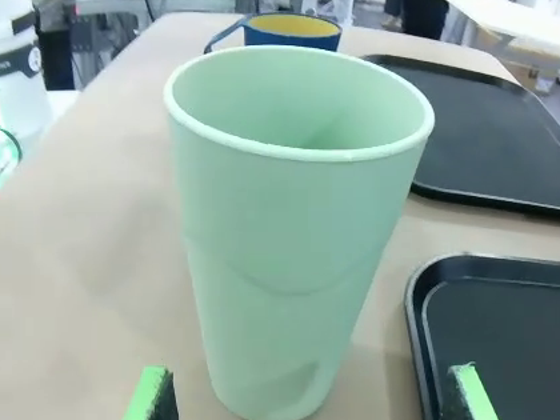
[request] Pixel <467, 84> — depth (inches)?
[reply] 25.2 in
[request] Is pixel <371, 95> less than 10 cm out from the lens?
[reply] no
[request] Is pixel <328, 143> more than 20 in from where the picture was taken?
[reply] no
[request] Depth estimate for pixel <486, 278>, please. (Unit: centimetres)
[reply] 31.8 cm
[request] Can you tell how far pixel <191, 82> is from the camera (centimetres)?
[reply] 16.7 cm
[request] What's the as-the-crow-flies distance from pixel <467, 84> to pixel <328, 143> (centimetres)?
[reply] 52.2 cm
